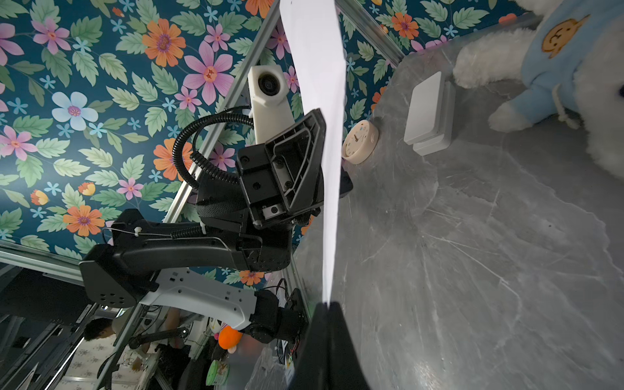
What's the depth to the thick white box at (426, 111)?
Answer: 42.3 centimeters
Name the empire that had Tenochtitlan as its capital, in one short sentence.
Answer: Tenochtitlan was the capital of the Aztec Empire.
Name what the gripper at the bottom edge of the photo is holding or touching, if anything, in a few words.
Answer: A thin white sheet, perhaps paper
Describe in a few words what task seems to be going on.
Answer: Two robot arms handling a white sheet
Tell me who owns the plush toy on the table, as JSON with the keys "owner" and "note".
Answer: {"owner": null, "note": "The photo can't show who owns the plush toy."}
